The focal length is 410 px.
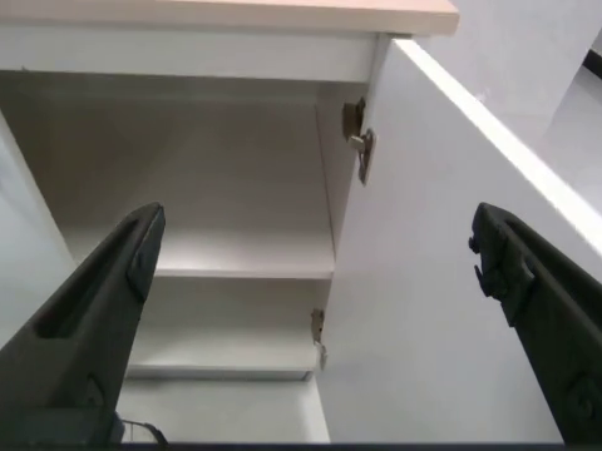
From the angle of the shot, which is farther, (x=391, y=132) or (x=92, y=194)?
(x=92, y=194)

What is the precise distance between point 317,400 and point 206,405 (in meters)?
0.226

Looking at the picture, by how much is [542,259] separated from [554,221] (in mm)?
116

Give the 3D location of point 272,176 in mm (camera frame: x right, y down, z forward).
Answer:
(-52, -87, 726)

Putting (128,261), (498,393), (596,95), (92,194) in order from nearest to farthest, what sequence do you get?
(128,261), (498,393), (92,194), (596,95)

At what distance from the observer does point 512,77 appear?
3.364ft

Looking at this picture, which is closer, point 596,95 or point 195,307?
point 195,307

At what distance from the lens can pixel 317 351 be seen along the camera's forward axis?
2.415 feet

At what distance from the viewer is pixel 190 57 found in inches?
13.55

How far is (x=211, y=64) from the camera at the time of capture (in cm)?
35.1

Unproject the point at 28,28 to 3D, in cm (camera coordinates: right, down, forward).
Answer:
(-21.9, -15.8, 32.0)

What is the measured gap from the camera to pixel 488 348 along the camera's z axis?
0.806 feet

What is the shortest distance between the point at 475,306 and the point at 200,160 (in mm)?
589

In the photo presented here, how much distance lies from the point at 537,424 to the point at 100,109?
0.866m

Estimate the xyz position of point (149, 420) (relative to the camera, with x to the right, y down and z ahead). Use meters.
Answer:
(-0.300, 0.387, 0.797)

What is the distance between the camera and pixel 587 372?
0.077m

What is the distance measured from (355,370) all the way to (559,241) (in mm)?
378

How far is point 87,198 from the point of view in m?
0.658

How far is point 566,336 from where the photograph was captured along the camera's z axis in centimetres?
8.3

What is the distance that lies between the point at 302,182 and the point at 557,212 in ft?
1.776

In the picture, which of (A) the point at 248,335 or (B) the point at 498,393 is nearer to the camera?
(B) the point at 498,393

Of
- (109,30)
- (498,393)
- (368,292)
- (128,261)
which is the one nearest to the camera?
(128,261)

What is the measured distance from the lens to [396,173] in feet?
1.155
